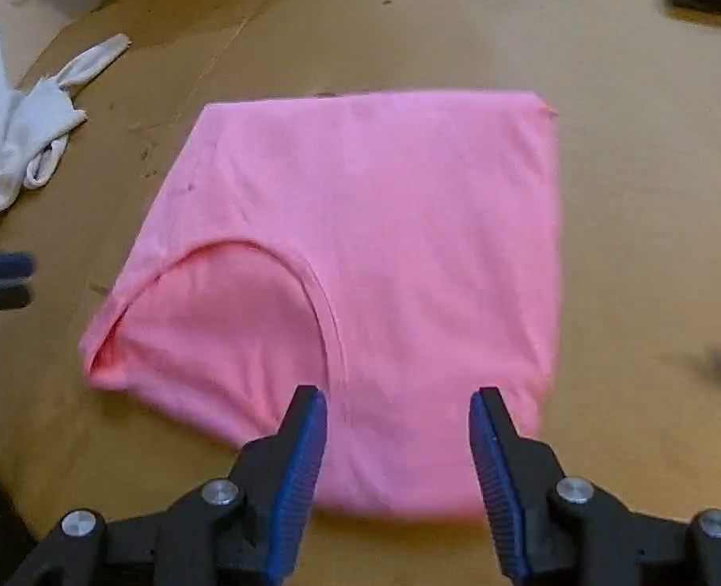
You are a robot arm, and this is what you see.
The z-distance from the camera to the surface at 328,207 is 24 centimeters.
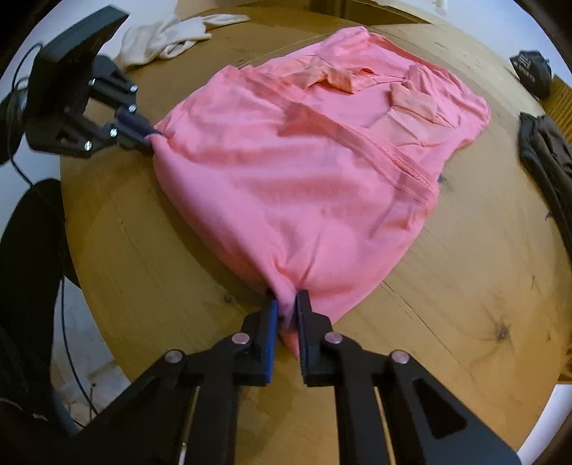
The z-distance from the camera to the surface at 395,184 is 14 centimeters.
